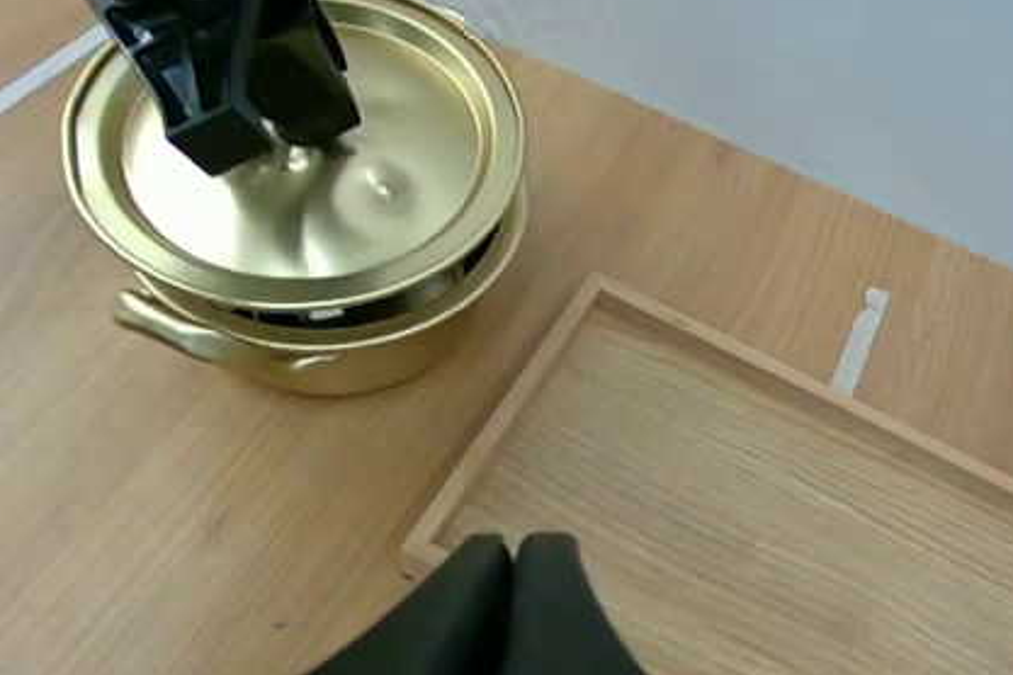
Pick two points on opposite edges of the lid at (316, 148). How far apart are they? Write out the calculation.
Physical size ≈ 17.2 cm
Edges: (88, 221), (511, 86)
Apparent size = √((511 - 88)² + (221 - 86)²) = 444 px
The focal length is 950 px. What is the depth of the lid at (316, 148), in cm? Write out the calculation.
Depth = focal length · physical size / apparent size = 950 · 17.2 / 444 = 36.8 cm
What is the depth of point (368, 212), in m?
0.37
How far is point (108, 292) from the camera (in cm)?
42.7
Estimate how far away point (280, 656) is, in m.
0.35
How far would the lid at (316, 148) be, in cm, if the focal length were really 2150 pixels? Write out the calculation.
Depth = focal length · physical size / apparent size = 2150 · 17.2 / 444 = 83.3 cm
